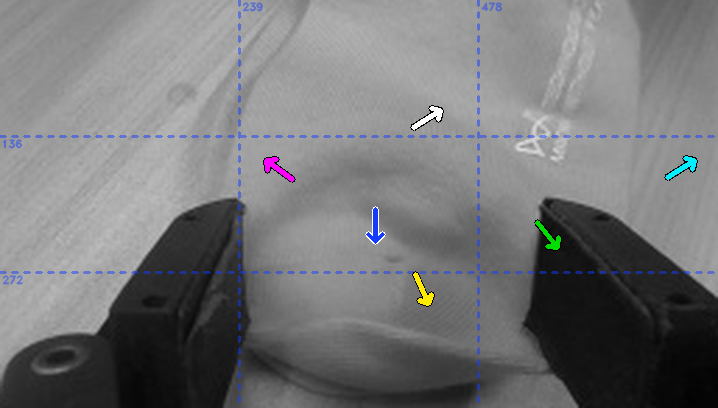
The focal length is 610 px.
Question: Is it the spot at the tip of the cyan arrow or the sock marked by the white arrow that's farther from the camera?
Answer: the spot at the tip of the cyan arrow

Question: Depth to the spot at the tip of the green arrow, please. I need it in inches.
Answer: around 3.5 inches

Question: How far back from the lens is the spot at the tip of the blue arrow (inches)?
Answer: around 3.8 inches

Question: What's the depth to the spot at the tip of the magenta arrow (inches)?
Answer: around 3.9 inches

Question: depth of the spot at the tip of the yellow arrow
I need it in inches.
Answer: around 3.7 inches

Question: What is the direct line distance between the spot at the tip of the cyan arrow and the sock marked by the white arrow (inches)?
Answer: around 3.3 inches

